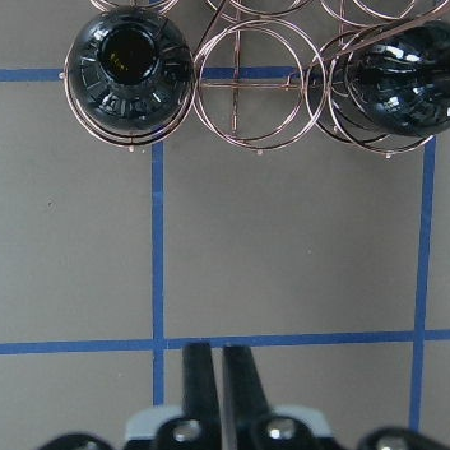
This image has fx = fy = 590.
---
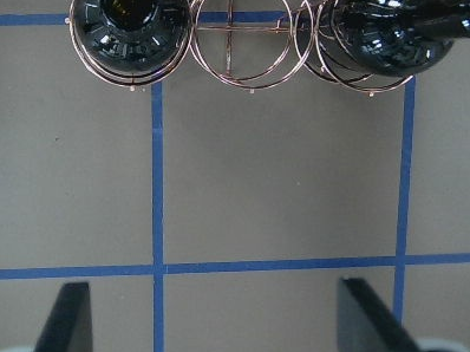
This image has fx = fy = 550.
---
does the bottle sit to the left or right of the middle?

Right

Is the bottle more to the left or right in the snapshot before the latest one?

Left

